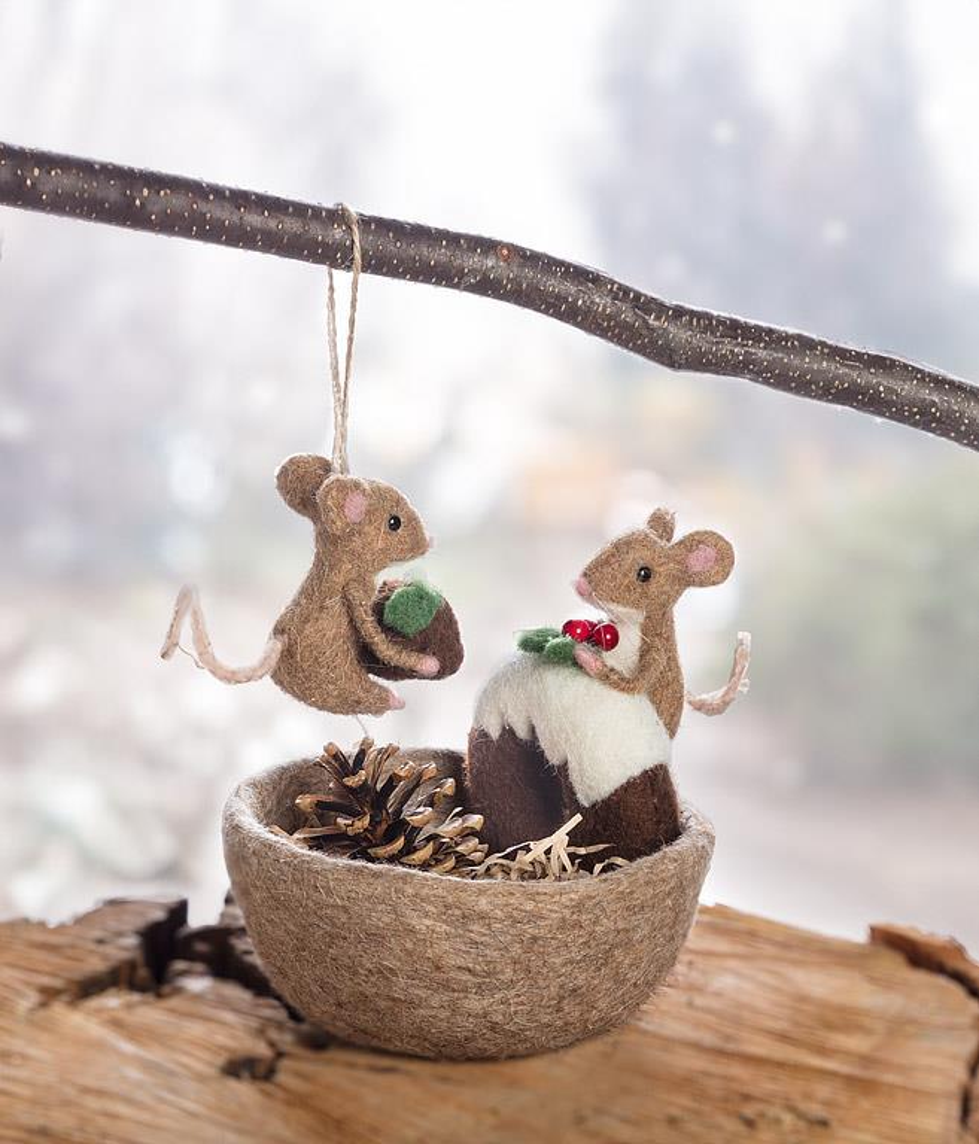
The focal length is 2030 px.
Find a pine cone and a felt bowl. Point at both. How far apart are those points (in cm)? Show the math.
Pine cone: pixel (389, 811), depth ≈ 67.2 cm
Felt bowl: pixel (452, 933), depth ≈ 61.7 cm
Difference in the image plane ≈ 3.8 cm
Depth difference = 67.2 - 61.7 = 5.5 cm
Straight-line distance = √(difference in the image plane² + depth difference²) = √(3.8² + 5.5²) = 6.7 cm
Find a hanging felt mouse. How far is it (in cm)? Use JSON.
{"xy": [344, 580], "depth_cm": 67.0}
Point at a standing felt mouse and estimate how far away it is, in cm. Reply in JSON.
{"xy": [599, 702], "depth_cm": 66.8}
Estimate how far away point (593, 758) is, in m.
0.662
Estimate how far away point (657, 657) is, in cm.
67.8
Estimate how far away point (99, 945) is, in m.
0.743
